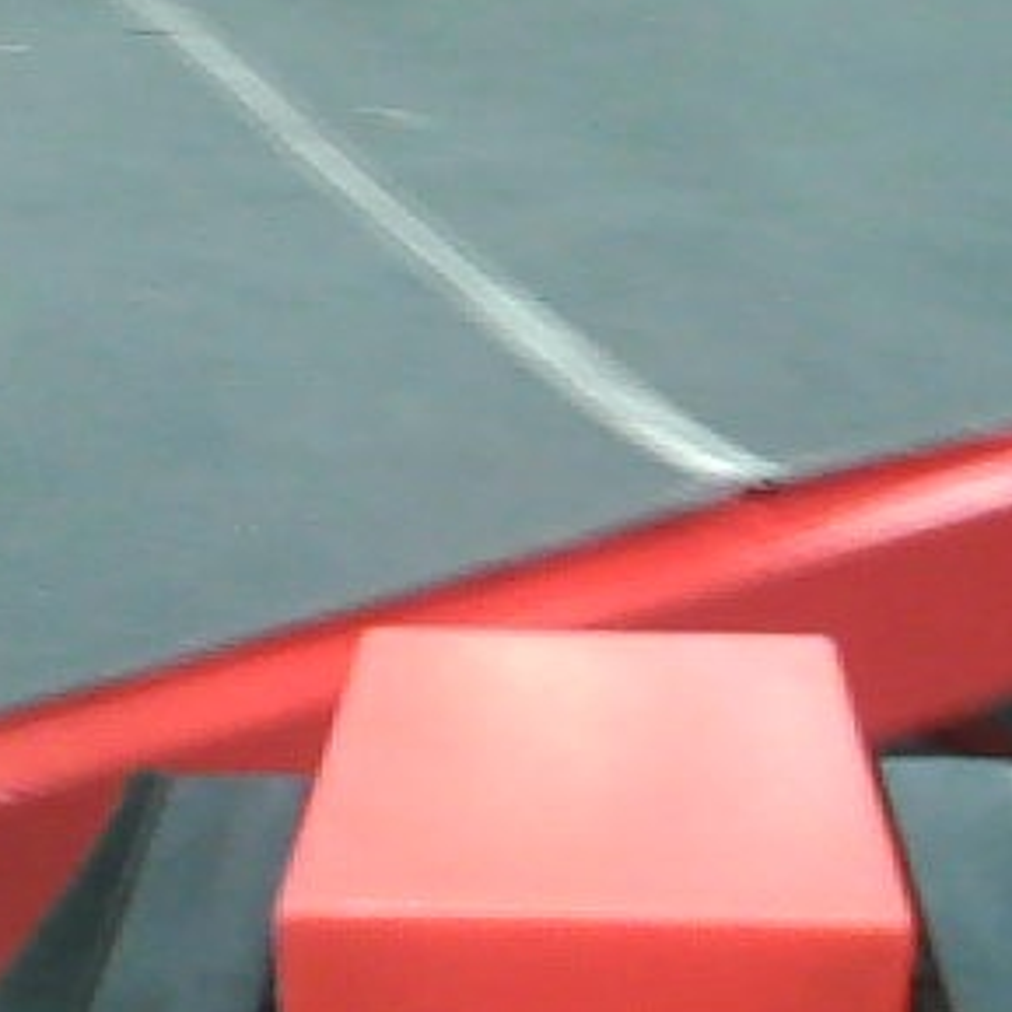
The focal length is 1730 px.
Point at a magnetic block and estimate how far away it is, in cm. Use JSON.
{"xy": [590, 943], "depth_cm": 8.9}
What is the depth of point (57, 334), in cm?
73.7
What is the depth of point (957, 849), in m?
0.098
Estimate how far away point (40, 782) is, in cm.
47.8
